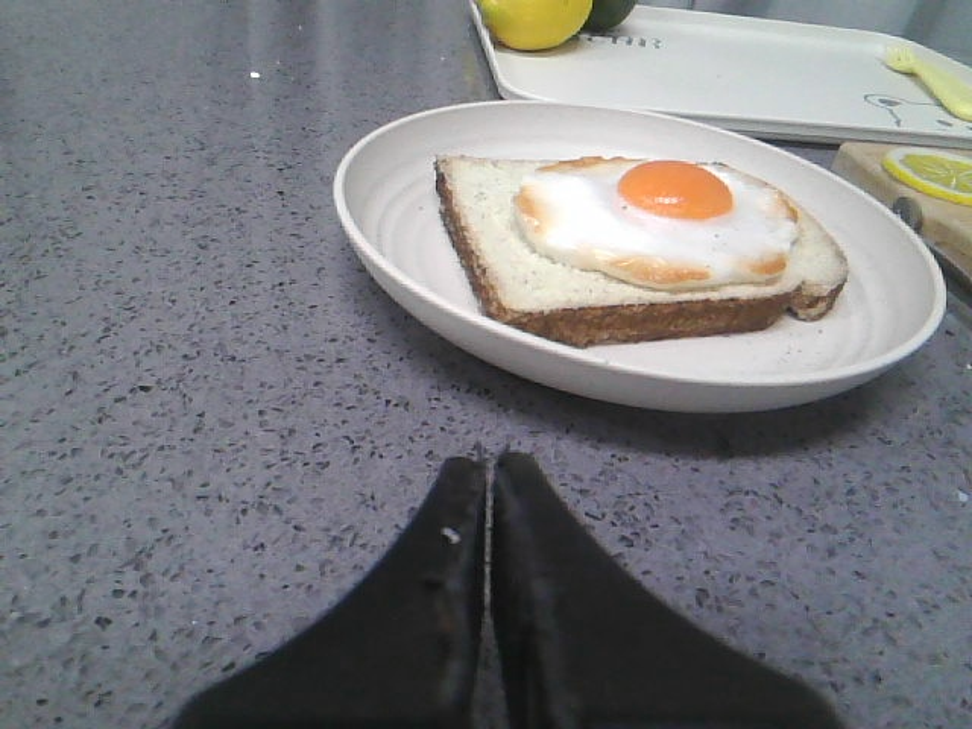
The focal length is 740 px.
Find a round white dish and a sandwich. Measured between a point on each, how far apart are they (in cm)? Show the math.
Round white dish: pixel (397, 228), depth: about 27.0 cm
Sandwich: pixel (638, 245), depth: about 22.8 cm
Difference across the image: about 8.0 cm
Depth difference = 27.0 - 22.8 = 4.2 cm
Distance = sqrt(difference across the image^2 + depth difference^2) = sqrt(8.0^2 + 4.2^2) = 9.0 cm
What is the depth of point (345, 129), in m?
0.359
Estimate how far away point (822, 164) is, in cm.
39.7
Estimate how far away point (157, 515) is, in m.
0.161
